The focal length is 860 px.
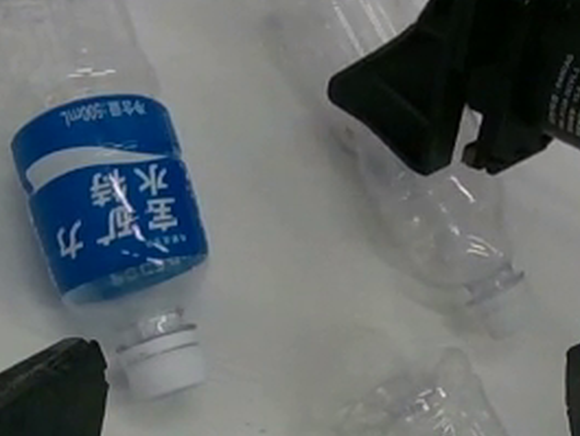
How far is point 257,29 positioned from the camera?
0.449 meters

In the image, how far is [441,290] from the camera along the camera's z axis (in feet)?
1.451

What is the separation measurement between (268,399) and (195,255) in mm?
85

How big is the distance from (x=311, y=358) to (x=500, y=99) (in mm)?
146

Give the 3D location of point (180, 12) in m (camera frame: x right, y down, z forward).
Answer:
(-0.053, -0.100, 0.431)

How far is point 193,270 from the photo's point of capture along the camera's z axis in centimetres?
38.6

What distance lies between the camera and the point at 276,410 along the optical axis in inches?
15.00

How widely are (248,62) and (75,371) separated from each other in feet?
1.038

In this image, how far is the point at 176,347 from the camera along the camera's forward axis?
32.9cm

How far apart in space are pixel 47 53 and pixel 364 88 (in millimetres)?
133

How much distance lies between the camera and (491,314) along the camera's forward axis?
44.7 centimetres

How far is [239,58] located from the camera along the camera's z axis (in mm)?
438

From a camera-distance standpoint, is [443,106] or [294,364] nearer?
[443,106]

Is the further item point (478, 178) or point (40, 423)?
point (478, 178)

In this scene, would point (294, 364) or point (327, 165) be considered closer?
point (294, 364)

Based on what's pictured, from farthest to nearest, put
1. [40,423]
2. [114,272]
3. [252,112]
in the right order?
[252,112] → [114,272] → [40,423]

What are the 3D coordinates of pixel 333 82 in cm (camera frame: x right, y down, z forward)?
(2.1, -6.2, 40.0)

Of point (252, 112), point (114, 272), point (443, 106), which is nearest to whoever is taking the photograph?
point (114, 272)

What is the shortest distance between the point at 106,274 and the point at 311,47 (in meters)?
0.185

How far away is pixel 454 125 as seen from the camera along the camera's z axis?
35.6 centimetres

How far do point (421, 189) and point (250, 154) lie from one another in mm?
87

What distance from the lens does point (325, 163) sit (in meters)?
0.438

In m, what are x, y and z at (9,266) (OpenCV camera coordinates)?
(-0.111, 0.020, 0.354)
